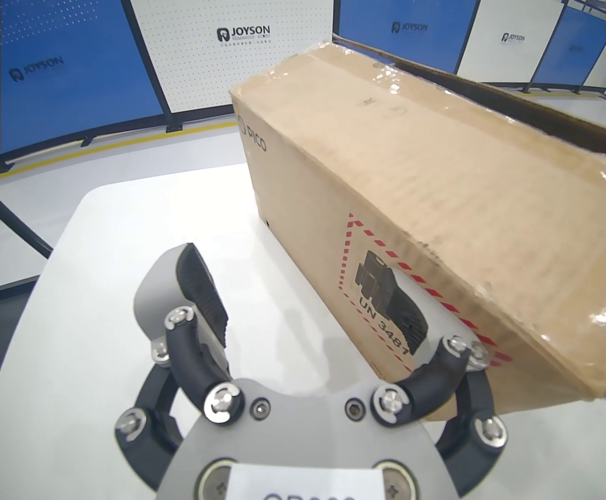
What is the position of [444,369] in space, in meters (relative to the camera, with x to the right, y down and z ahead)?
(0.043, 0.038, 0.069)

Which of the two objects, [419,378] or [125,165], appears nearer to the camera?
[419,378]

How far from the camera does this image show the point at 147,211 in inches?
13.70

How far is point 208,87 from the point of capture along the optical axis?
1732 millimetres

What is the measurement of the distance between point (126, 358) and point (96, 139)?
8.031 feet

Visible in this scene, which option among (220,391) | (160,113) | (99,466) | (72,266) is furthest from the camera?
(160,113)

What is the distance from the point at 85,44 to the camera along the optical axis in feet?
4.262

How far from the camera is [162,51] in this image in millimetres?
1479

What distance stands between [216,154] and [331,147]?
1.732m

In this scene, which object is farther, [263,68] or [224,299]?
[263,68]

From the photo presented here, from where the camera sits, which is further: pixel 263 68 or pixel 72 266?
pixel 263 68

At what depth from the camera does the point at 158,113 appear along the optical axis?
174.7 cm

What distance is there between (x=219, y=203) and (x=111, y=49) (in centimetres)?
202.6

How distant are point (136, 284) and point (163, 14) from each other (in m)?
2.062

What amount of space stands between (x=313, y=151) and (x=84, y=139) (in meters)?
2.584

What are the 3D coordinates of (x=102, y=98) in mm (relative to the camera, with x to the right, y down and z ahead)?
(-1530, -1122, 1549)

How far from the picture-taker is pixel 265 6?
1474 millimetres

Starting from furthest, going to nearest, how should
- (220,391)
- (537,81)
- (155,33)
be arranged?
(537,81) > (155,33) > (220,391)

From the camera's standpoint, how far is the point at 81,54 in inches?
52.31

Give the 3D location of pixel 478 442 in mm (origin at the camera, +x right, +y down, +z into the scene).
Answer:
(51, 58, 62)

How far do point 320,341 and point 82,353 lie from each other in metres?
0.241

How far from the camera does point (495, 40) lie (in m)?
2.002

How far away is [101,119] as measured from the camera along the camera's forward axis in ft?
5.360
